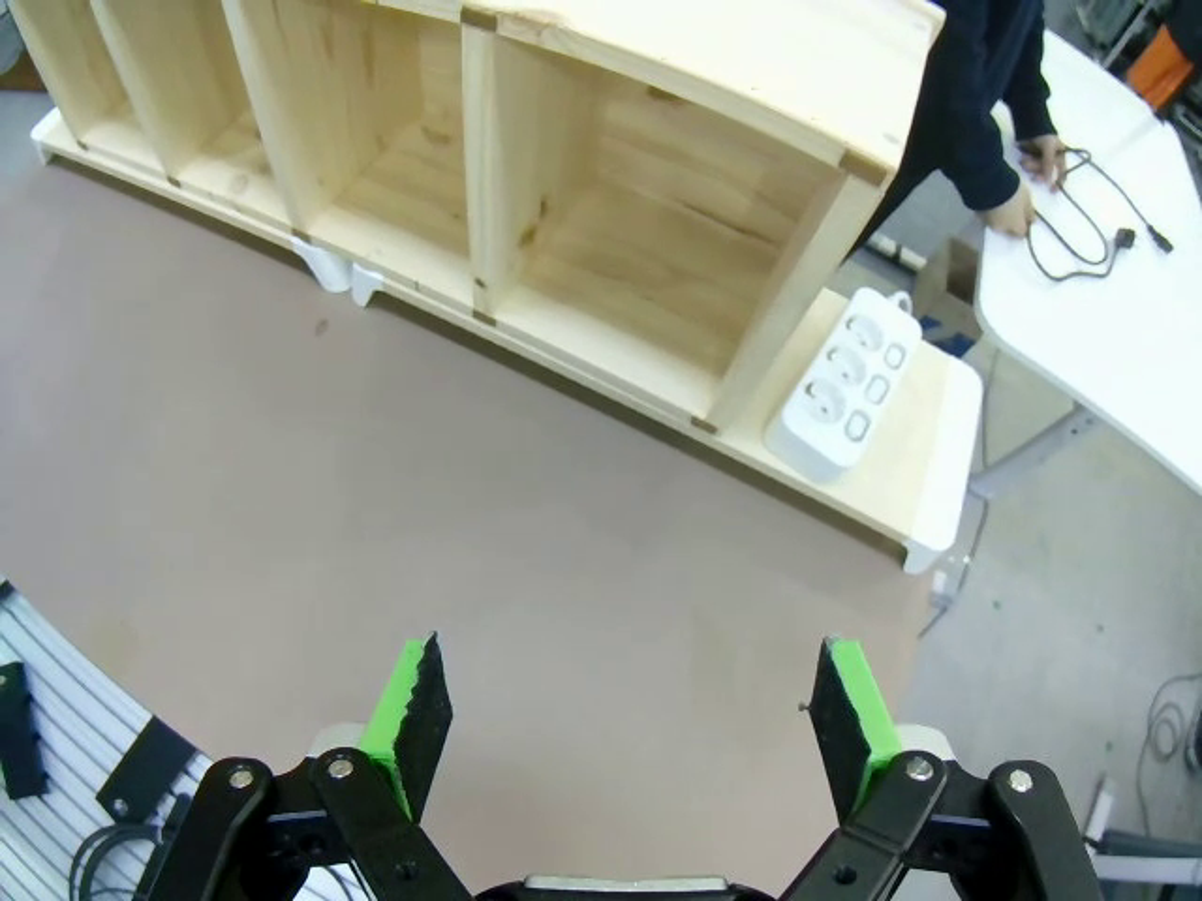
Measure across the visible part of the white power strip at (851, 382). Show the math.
Actual span ≈ 7.0 cm
Endpoints: (814, 358), (887, 406)
Span in the image = √((887 - 814)² + (406 - 358)²) = 87 px
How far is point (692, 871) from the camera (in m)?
0.446
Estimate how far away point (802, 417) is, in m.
0.492
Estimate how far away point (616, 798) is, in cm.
46.2
